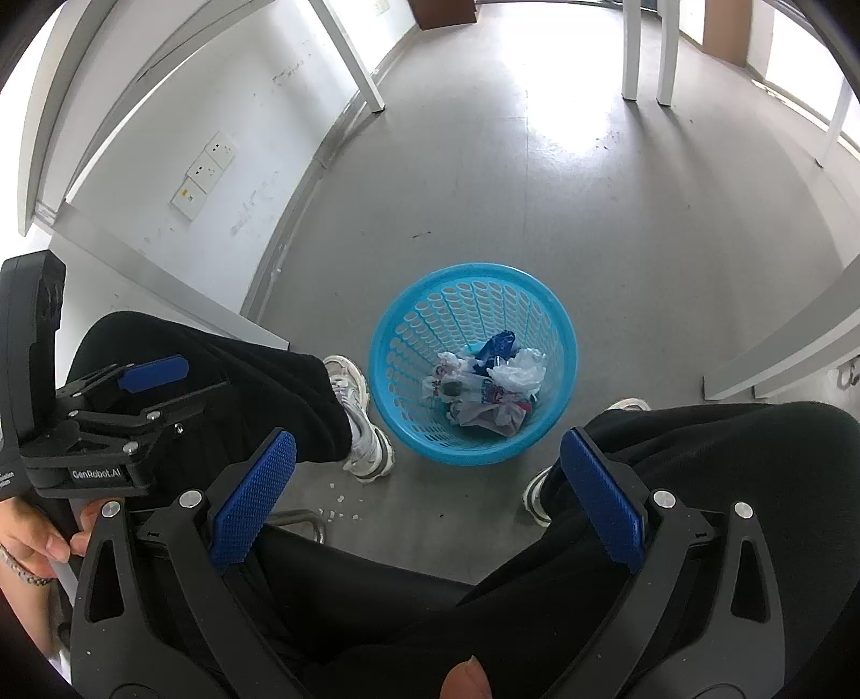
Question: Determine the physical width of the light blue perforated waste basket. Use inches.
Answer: approximately 10.7 inches

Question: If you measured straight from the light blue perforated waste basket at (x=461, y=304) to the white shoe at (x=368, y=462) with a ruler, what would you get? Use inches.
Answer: approximately 13.1 inches

